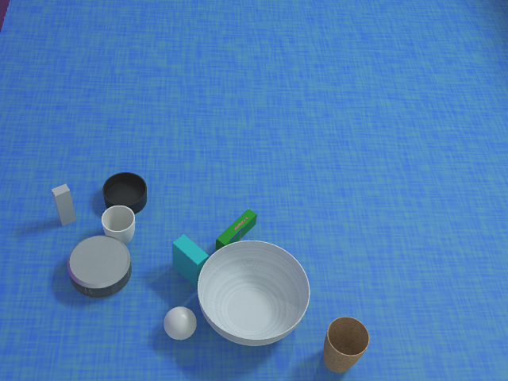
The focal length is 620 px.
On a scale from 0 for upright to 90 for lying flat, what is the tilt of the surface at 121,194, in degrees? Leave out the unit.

90

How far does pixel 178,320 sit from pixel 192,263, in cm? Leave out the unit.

7.9

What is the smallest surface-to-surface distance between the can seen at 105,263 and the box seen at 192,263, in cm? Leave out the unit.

5.7

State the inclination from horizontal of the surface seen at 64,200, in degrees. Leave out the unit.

90

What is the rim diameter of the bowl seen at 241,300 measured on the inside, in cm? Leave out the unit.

14.4

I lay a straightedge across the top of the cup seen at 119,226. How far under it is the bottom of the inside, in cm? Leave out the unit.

4.1

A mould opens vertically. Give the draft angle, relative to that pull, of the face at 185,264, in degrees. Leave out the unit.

0

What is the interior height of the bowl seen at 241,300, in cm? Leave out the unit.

6.4

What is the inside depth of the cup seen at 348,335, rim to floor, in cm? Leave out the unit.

6.2

